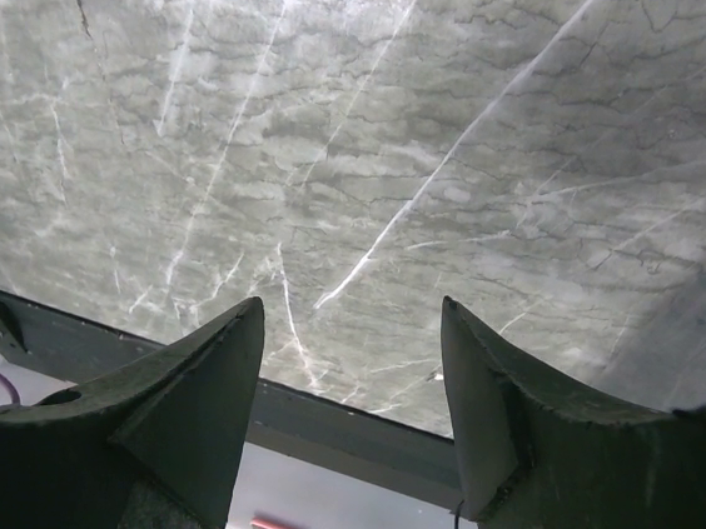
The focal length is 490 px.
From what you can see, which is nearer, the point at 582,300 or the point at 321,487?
the point at 582,300

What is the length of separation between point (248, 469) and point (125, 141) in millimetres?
391

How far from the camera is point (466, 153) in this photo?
6.92 inches

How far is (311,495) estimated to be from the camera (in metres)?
0.51

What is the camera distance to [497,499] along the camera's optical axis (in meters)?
0.08

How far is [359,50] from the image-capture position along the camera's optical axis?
160 millimetres

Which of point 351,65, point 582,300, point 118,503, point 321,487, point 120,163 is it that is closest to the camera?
point 118,503

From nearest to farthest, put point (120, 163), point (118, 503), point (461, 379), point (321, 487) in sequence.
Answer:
1. point (118, 503)
2. point (461, 379)
3. point (120, 163)
4. point (321, 487)

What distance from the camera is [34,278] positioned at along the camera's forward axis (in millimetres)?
355

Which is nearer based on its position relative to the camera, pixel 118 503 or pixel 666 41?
pixel 118 503

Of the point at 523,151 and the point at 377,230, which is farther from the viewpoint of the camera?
the point at 377,230

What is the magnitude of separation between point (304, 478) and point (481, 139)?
0.41 m

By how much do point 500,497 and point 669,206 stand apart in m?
0.13

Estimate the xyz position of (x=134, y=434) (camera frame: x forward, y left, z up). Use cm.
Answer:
(7.0, 3.0, -2.4)

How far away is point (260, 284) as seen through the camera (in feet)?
0.90

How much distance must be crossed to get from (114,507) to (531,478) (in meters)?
0.06

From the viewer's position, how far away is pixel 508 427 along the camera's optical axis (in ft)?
0.24

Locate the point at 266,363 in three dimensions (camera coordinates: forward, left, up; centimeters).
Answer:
(34.1, 5.9, -6.7)

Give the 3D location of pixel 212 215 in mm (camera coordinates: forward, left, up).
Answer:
(244, 69, 24)

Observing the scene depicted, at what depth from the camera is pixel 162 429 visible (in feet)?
0.26

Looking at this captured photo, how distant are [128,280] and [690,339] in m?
0.31

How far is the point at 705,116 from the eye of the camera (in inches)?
5.56

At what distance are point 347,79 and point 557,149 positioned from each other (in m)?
0.08
